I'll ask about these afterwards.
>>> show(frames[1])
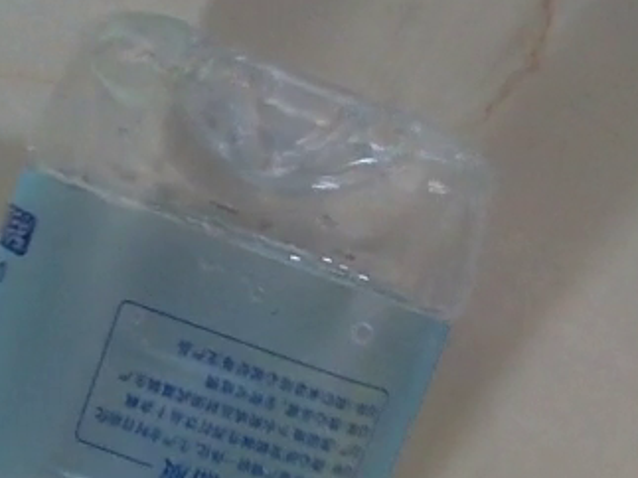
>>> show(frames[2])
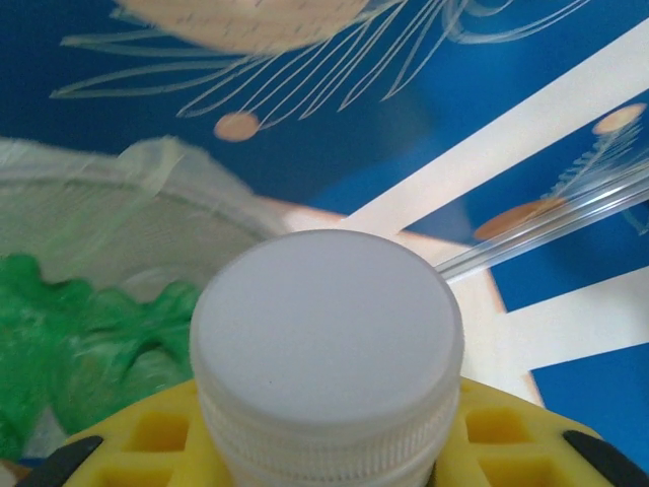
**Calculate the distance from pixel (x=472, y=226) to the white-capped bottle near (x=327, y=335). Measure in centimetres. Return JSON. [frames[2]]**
{"value_cm": 68.9}

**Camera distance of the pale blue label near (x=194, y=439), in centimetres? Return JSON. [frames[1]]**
{"value_cm": 8.4}

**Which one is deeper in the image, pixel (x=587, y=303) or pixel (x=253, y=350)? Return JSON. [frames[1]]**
{"value": "pixel (x=587, y=303)"}

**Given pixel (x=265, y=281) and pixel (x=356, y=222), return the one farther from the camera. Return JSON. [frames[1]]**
{"value": "pixel (x=356, y=222)"}

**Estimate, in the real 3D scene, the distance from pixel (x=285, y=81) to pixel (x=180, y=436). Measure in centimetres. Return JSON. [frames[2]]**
{"value_cm": 28.6}

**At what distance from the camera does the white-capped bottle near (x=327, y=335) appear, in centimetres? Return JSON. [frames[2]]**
{"value_cm": 5.9}

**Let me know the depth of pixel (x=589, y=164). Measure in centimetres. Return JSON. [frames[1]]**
{"value_cm": 14.7}

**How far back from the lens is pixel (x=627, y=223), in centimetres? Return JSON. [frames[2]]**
{"value_cm": 65.9}

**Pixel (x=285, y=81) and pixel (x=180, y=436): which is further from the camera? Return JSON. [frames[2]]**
{"value": "pixel (x=285, y=81)"}

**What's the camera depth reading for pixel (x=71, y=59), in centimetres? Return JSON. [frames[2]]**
{"value_cm": 24.6}

